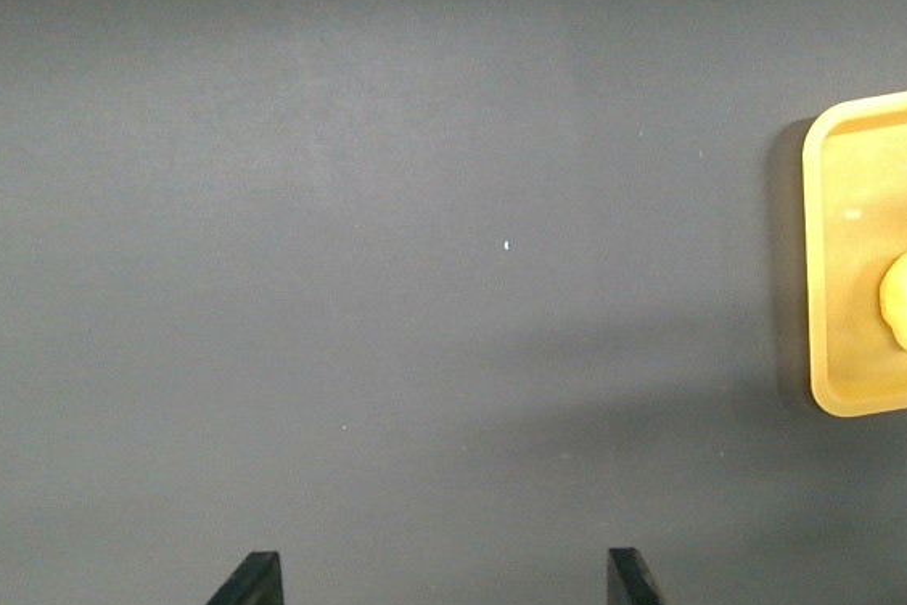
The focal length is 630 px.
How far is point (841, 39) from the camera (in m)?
0.494
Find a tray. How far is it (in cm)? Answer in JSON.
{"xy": [843, 177], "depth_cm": 52.1}
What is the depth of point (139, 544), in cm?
59.9
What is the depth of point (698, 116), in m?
0.508
